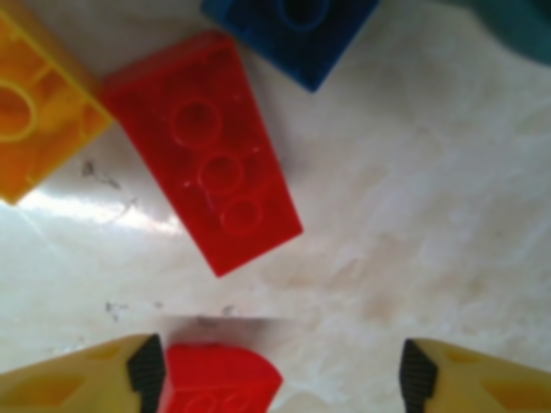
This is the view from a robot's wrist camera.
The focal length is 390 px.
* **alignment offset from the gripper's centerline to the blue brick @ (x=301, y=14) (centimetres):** 0.4 right, 7.4 up
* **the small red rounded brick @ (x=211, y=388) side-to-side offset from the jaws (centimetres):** 2.7 left
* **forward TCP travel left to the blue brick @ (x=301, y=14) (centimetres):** 3.8
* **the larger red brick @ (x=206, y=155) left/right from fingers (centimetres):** 2.0 left
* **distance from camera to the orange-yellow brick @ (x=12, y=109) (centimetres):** 8.3
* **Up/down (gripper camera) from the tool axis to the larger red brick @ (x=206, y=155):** up
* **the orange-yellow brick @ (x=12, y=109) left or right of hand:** left
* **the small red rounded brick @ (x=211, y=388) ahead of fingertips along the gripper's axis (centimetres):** 3.6
